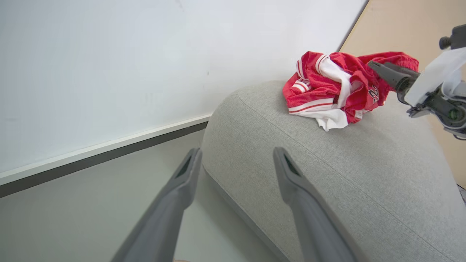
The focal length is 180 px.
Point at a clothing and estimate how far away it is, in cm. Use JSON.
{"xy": [335, 87], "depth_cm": 34.6}
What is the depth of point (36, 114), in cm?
34.6
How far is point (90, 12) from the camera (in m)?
0.311
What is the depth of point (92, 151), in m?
0.477
